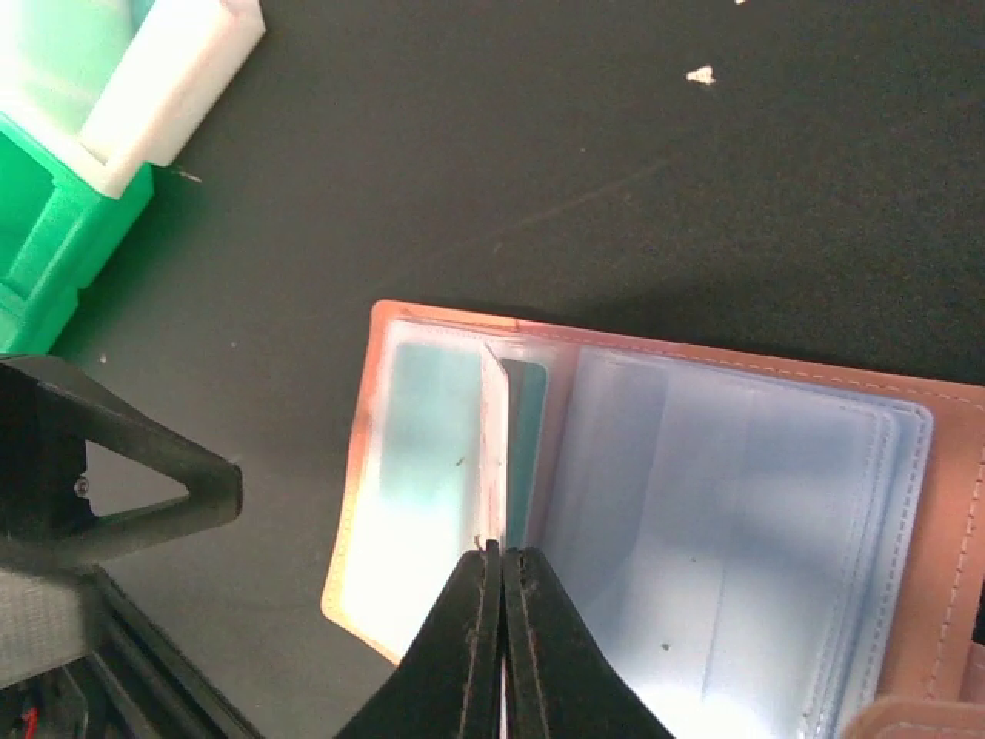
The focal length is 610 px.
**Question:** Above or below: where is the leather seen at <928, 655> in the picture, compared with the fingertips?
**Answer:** below

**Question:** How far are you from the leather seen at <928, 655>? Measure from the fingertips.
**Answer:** 7.2 centimeters

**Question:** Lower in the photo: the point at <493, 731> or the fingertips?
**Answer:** the point at <493, 731>

